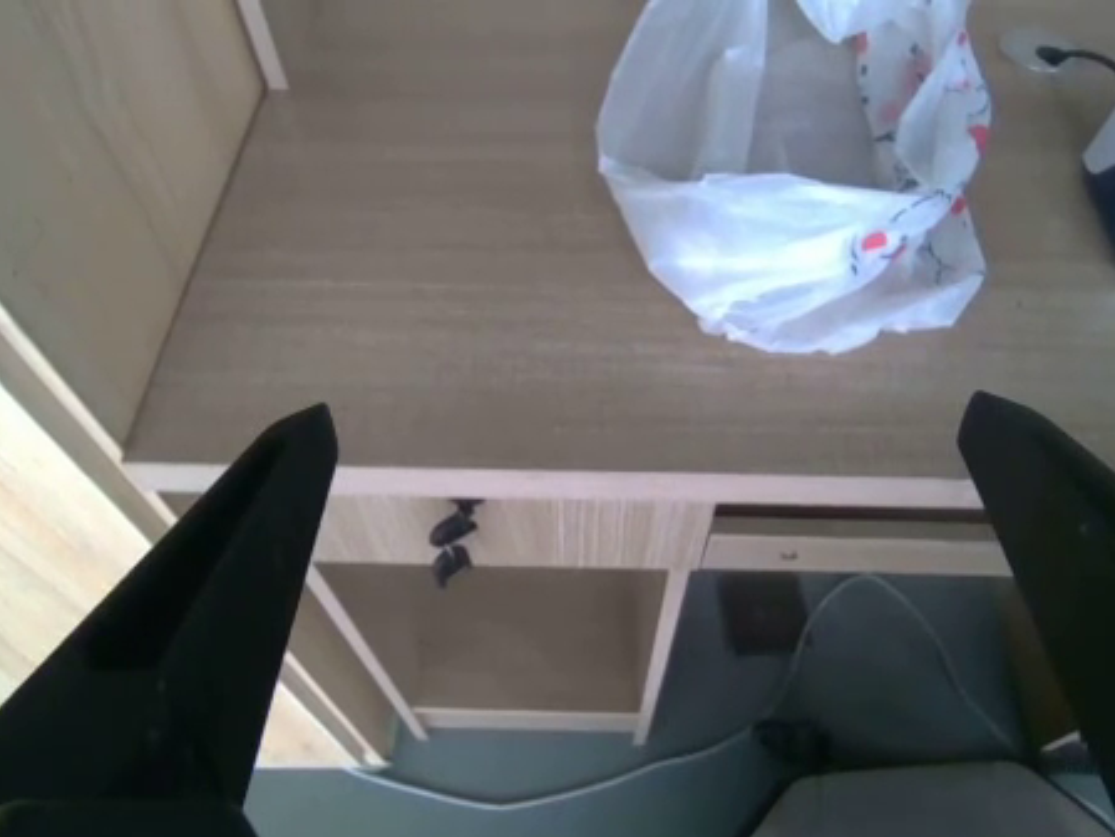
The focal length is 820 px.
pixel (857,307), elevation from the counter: 4 centimetres.
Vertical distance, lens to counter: 36 centimetres.
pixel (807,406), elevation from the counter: 0 centimetres.
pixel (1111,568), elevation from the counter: 28 centimetres.
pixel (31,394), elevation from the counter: 7 centimetres.
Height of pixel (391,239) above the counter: 0 centimetres.
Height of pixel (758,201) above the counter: 9 centimetres.
